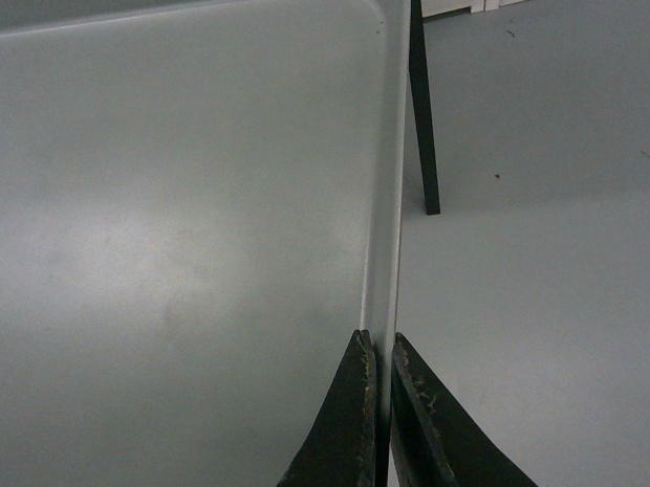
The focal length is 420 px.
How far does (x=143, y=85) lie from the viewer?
0.497 feet

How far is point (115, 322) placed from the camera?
11.8 cm

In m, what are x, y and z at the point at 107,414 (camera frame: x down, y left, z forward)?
(0.045, 0.057, 0.111)

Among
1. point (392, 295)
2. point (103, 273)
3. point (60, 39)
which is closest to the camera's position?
point (392, 295)

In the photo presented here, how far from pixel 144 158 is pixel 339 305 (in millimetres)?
82

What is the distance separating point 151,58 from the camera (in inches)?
6.12

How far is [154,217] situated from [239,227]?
2.8 centimetres

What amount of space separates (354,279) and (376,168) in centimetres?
3.4

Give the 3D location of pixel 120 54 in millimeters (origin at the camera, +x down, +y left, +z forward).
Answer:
(-70, 76, 159)

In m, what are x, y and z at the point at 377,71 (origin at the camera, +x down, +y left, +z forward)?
(-0.055, -0.017, 0.134)

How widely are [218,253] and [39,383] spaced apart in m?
0.06

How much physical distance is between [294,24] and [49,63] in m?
0.10

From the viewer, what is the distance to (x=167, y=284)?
0.12 m

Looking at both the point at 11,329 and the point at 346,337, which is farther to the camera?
the point at 11,329

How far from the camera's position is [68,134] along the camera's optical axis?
0.15 m

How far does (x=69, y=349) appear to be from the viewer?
119 millimetres

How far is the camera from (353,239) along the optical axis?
0.11m

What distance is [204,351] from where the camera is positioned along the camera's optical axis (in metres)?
0.11

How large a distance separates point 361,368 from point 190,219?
71 mm

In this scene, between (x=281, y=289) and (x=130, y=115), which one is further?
(x=130, y=115)

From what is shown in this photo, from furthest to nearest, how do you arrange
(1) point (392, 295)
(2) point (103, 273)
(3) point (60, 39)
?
(3) point (60, 39) > (2) point (103, 273) > (1) point (392, 295)

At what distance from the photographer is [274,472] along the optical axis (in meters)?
0.10
